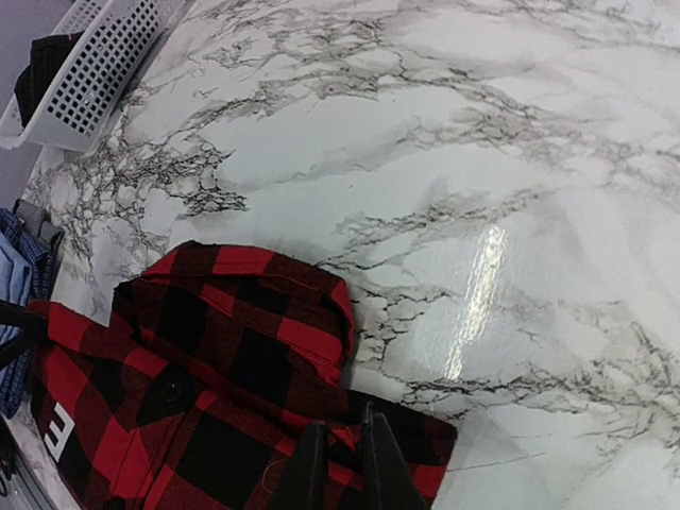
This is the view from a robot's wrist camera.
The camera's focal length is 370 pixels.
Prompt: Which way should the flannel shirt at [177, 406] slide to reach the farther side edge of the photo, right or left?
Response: Right.

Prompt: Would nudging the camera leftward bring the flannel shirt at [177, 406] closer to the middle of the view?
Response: Yes.

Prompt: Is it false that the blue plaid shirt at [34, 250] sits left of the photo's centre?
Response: No.

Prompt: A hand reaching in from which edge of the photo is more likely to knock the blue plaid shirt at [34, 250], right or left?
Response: Left.

